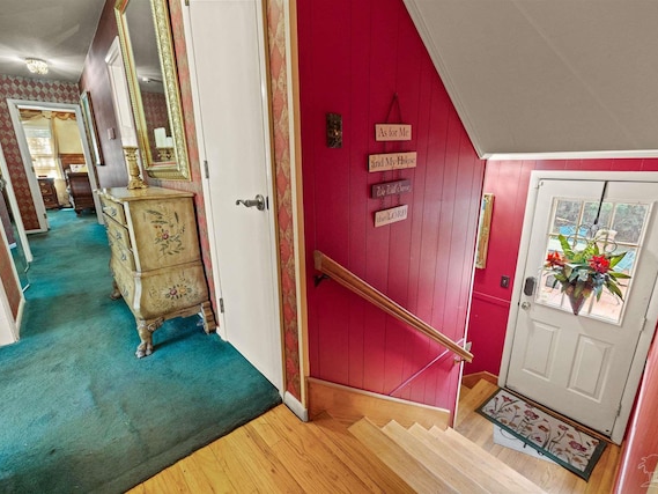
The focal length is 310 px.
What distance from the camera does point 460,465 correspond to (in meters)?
1.86

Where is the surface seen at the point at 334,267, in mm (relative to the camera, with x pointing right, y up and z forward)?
(24, -83, 1247)

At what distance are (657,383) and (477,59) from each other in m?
1.84

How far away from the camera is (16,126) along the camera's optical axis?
4.93 m

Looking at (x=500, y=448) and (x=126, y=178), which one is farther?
(x=126, y=178)

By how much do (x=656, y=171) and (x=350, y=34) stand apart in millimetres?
2447

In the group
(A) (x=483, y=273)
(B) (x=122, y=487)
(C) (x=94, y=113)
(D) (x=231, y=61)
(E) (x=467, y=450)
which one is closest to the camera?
(B) (x=122, y=487)

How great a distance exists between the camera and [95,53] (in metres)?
3.36

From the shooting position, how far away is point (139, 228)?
5.79 feet

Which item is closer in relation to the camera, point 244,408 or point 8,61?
point 244,408

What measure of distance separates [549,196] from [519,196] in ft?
0.81

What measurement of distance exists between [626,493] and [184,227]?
274cm

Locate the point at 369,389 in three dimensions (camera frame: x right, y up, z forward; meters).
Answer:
(0.22, -0.78, 1.70)

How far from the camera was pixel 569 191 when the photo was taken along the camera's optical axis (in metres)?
2.55

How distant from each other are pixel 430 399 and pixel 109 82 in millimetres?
3974

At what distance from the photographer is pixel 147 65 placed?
6.69 feet

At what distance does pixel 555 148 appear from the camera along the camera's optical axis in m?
1.62

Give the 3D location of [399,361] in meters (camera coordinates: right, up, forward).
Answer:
(0.43, -0.70, 1.90)

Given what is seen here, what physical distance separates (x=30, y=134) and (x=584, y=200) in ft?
34.9

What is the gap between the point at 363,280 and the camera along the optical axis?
4.86 feet

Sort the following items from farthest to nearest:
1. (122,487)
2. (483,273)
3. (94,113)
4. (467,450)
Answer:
(94,113), (483,273), (467,450), (122,487)

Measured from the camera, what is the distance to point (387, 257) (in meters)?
1.60

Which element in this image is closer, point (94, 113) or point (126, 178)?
point (126, 178)
